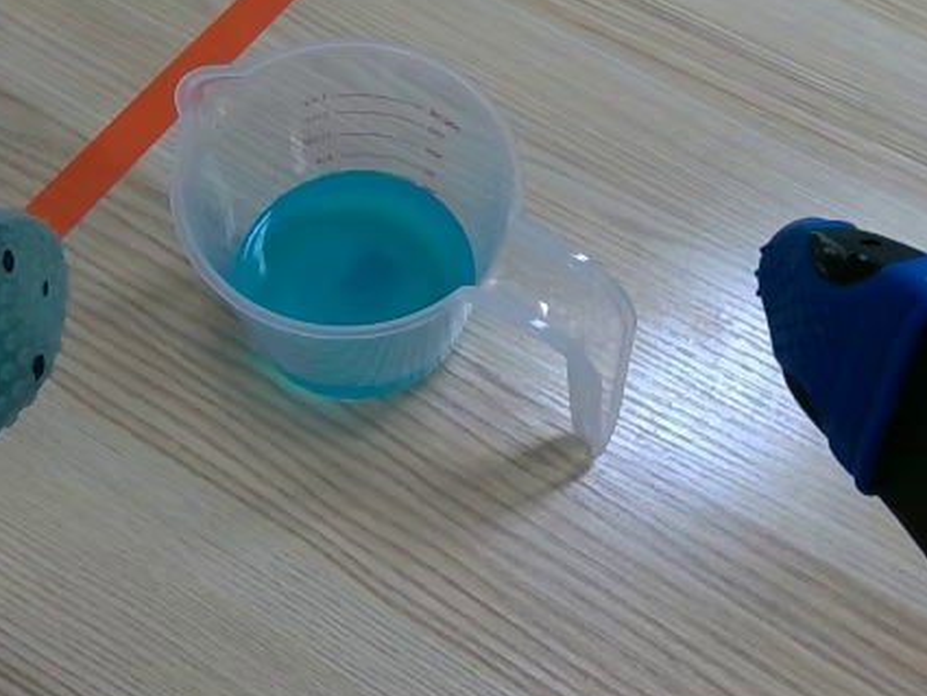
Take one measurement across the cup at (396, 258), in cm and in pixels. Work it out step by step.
Real size ≈ 10.8 cm
Endpoints: (366, 395), (440, 62)
Size in pixels = √((440 − 366)² + (395 − 62)²) = 341 px
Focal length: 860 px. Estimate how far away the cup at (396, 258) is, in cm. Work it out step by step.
Depth = focal length × real size / size in pixels = 860 × 10.8 / 341 = 27.2 cm
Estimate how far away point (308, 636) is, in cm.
25.5
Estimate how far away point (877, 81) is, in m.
0.39
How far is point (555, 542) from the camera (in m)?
0.28
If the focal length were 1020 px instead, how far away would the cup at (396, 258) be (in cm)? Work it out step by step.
Depth = focal length × real size / size in pixels = 1020 × 10.8 / 341 = 32.3 cm
